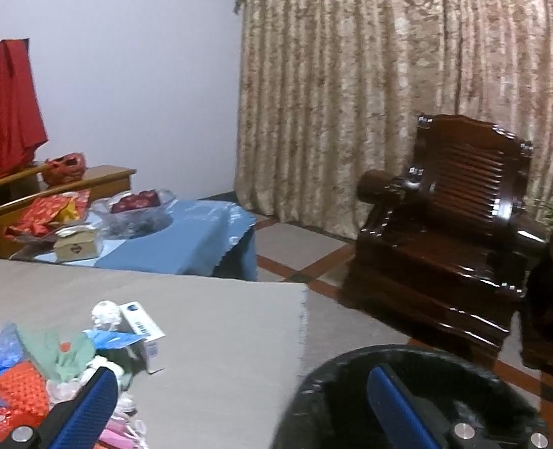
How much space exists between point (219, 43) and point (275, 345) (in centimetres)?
257.5

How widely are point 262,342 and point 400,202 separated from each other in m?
1.100

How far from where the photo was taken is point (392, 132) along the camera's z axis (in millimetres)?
1912

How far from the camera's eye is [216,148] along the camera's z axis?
2562 mm

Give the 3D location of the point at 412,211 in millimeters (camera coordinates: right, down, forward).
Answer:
(774, -95, 1651)

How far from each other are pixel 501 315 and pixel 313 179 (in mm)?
1676

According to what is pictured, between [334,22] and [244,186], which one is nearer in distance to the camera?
[334,22]

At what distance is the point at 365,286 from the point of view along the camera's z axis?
1331mm

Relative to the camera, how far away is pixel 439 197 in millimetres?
1570

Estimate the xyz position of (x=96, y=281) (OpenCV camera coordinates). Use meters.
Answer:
(-0.381, 0.111, 0.572)

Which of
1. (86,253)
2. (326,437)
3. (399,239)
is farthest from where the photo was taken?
(399,239)

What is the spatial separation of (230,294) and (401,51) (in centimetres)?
193.2

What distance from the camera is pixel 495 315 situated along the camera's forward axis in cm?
95.4

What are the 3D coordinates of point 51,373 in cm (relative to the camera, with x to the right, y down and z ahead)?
(-24.8, 15.5, 24.5)

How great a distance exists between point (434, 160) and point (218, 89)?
1.751 meters

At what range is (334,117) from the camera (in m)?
2.144

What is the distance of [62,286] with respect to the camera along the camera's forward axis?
1.790 ft

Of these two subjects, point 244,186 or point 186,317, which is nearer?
point 186,317

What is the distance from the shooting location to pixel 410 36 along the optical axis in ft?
5.263

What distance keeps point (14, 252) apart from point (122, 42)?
149.7cm

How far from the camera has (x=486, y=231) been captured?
138.5cm

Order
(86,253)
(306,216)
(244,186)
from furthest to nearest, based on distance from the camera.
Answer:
1. (244,186)
2. (306,216)
3. (86,253)
